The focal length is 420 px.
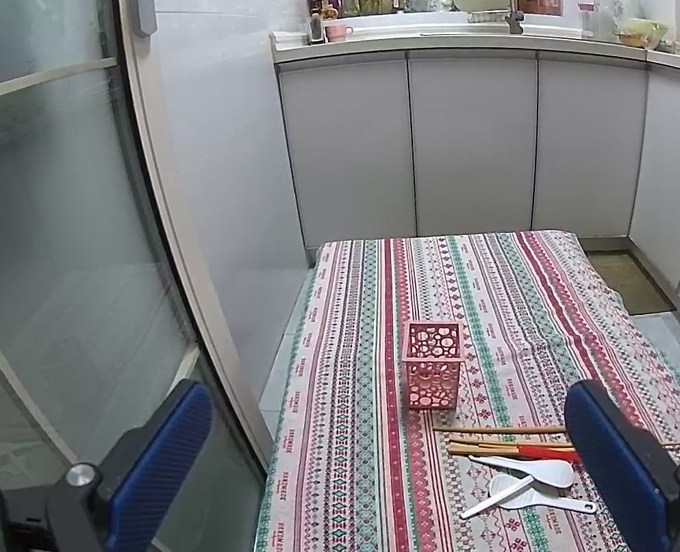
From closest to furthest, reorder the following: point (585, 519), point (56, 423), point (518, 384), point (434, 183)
1. point (56, 423)
2. point (585, 519)
3. point (518, 384)
4. point (434, 183)

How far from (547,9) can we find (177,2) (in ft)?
4.87

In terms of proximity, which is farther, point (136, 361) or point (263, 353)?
point (263, 353)

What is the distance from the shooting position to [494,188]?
1250 mm

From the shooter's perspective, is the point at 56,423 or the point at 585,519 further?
the point at 585,519

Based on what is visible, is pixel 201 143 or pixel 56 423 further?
pixel 201 143

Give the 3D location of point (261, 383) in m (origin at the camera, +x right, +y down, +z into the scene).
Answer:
(-0.193, 0.256, 0.984)

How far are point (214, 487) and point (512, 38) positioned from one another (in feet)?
4.13

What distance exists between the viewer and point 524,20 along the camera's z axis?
1.35m

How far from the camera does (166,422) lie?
0.320ft

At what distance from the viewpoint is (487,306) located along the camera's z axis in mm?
700

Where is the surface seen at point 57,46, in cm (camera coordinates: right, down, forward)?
(-25.8, -19.8, 27.1)

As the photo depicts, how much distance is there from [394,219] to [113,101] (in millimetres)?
1090

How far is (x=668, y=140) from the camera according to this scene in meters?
0.91

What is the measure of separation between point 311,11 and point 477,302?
4.386 ft

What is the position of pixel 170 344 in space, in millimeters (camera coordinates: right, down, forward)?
(-198, 78, 460)

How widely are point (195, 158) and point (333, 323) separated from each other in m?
0.37

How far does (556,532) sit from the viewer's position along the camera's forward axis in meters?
0.34

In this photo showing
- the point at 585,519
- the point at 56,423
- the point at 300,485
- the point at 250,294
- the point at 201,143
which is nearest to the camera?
the point at 56,423

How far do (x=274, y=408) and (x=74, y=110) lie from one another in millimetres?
790

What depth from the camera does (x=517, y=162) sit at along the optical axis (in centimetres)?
119.1

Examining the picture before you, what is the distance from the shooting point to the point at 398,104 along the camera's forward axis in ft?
3.88

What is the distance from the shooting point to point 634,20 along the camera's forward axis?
1052 millimetres
